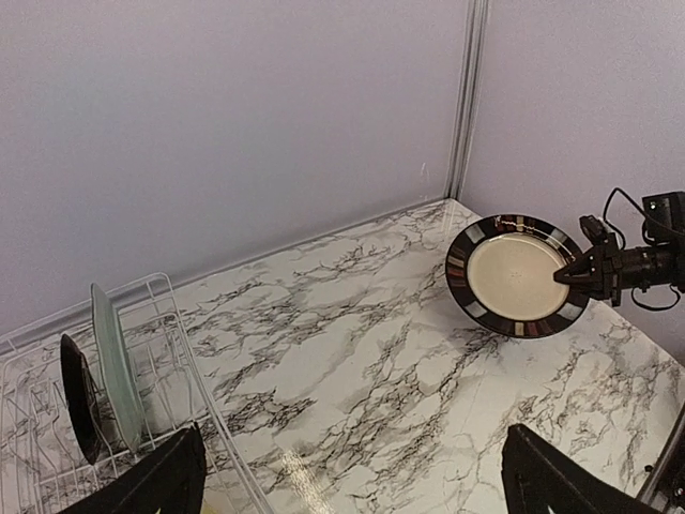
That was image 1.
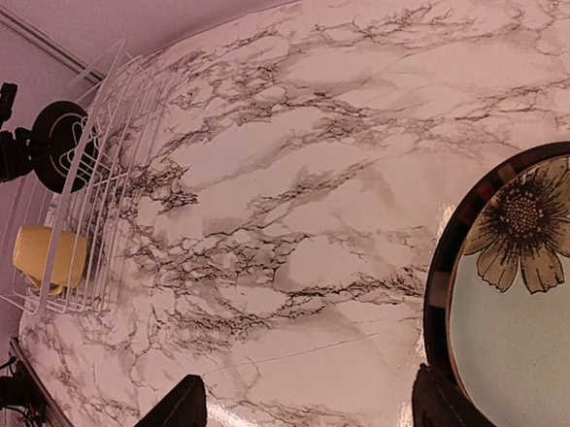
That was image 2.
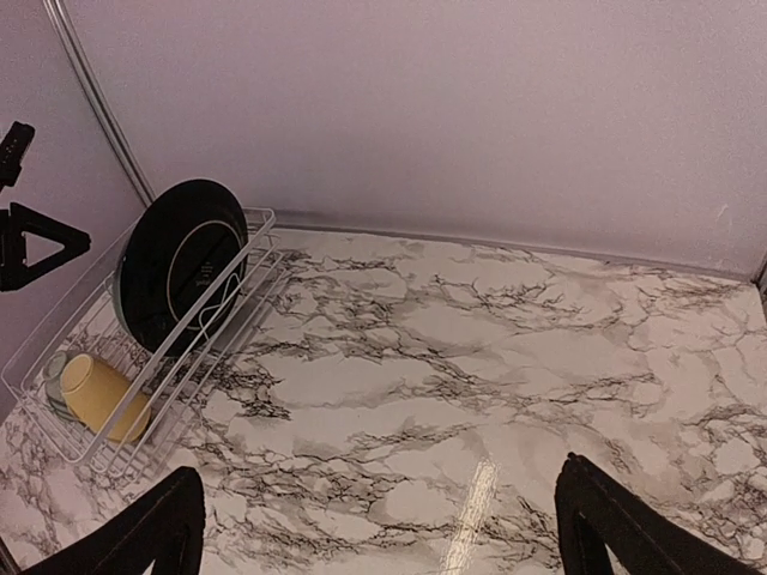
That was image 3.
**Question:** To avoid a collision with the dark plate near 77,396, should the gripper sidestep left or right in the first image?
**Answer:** Right.

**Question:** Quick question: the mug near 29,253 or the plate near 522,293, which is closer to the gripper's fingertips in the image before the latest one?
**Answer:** The plate.

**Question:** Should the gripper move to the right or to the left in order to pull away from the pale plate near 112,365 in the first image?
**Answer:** Right.

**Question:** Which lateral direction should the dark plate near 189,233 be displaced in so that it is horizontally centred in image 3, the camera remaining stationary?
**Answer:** Right.

